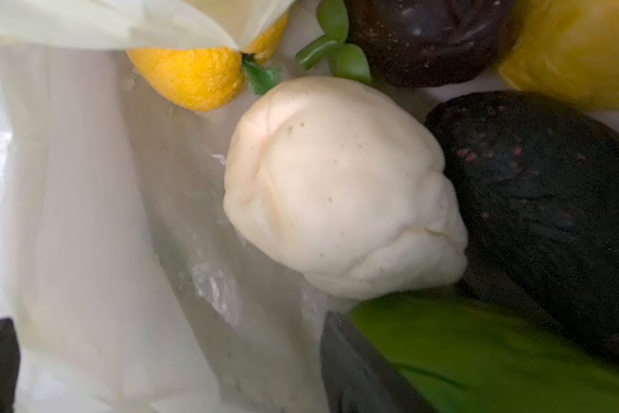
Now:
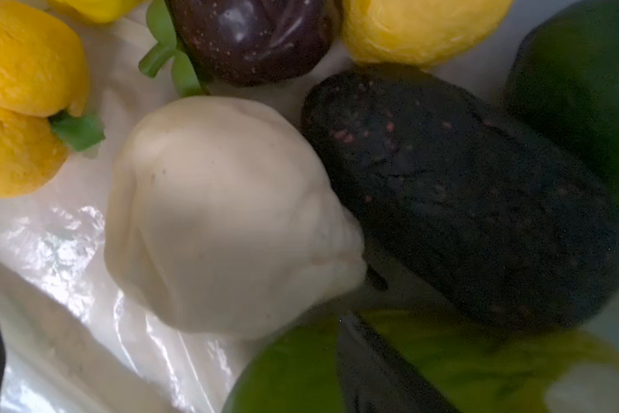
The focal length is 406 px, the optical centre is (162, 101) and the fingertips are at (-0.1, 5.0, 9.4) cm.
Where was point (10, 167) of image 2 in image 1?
[206, 78]
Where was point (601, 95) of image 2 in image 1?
out of view
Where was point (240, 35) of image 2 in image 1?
[419, 31]
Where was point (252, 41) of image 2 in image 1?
[435, 34]
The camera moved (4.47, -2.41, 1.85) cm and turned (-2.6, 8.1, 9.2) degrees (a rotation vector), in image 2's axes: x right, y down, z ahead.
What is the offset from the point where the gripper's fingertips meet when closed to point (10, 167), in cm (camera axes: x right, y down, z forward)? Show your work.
Match in image 1: (206, 78)
Lens distortion: small
With the camera's turn undone = (206, 78) rotated by (2.6, -8.1, -9.2) degrees = (143, 58)
Disparity in x = 143 − 10 = 133 px
Pixels from centre = 143 − 162 = -19 px
Depth = (focal length × move right − pixels from centre × move ahead) / disparity = (406 × 4.47 − (-19) × 1.85) / 133 = (1814.82 − (-35.15)) / 133 = 1849.97 / 133 = 13.9 cm
Right of the camera ≈ -5.2 cm
Down from the camera ≈ 2.1 cm
From the fingertips = (right, down, depth) − fingertips = (-5.2, 2.1, 13.9) − (-0.1, 5.0, 9.4) = (-5.1, -2.9, 4.5) cm
Between the fingers? no
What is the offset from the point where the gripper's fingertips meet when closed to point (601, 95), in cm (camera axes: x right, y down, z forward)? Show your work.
Match in image 1: out of view, so can't triangulate
Depth by eye ≈ 10.8 cm
Right of the camera = (x − centre x) × depth / focal length = (601 − 162) × 10.8 / 406 = 11.7 cm
Down from the camera = (y − centre y) × depth / focal length = (95 − 101) × 10.8 / 406 = -0.2 cm
From the fingertips = (right, down, depth) − fingertips = (11.7, -0.2, 10.8) − (-0.1, 5.0, 9.4) = (11.8, -5.2, 1.4) cm
Between the fingers? no
